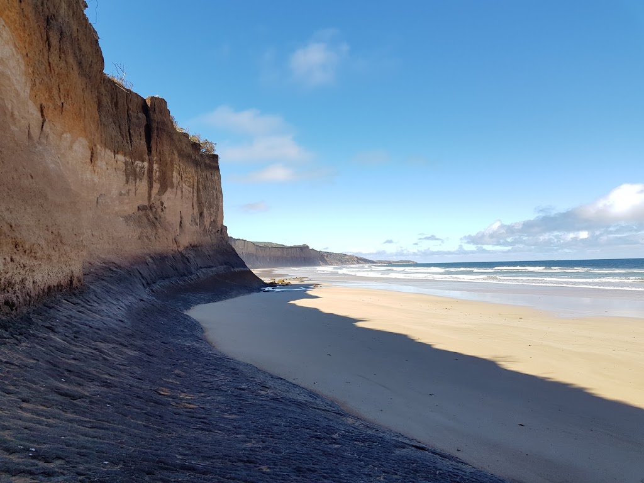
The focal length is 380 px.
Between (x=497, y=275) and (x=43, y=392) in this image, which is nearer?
(x=43, y=392)

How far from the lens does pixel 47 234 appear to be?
4.91 metres

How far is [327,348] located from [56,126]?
661 cm

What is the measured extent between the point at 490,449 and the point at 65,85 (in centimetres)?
906

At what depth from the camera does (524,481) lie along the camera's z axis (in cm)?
331

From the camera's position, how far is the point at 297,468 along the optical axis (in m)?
2.61

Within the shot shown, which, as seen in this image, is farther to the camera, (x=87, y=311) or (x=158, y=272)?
(x=158, y=272)

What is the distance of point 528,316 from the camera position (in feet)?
42.7

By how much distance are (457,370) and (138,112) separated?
41.2 ft

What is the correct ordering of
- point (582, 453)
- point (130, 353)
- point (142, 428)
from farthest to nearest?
1. point (130, 353)
2. point (582, 453)
3. point (142, 428)

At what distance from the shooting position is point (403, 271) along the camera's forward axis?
5725cm

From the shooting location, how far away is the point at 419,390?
5383 millimetres

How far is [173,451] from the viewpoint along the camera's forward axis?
8.00ft

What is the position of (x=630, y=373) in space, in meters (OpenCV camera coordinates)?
(5.23, 2.23, 6.40)

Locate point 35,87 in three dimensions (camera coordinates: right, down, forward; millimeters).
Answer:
(-4649, -2506, 6133)

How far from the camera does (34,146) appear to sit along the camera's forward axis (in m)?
5.57

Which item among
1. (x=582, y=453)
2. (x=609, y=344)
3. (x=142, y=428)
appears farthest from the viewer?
(x=609, y=344)

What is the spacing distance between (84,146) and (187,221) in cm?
817

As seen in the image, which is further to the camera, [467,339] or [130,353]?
[467,339]

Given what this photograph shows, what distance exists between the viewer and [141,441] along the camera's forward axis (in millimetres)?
2469

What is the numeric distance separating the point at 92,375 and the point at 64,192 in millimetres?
3543

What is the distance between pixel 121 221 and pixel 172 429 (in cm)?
976

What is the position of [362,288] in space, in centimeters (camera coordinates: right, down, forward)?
(281, 328, 2614)
